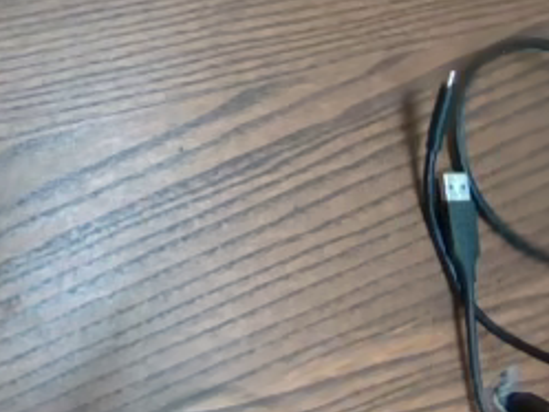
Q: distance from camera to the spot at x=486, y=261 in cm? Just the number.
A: 35.2
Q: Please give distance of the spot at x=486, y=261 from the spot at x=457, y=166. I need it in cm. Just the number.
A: 4.5
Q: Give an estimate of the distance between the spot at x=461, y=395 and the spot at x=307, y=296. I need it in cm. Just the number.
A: 8.4
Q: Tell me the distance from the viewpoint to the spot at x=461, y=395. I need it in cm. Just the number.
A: 33.7
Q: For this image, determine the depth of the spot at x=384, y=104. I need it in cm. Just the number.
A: 34.2
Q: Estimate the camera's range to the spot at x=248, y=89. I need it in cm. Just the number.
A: 31.7
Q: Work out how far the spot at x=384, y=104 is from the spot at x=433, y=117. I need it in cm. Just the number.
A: 2.4
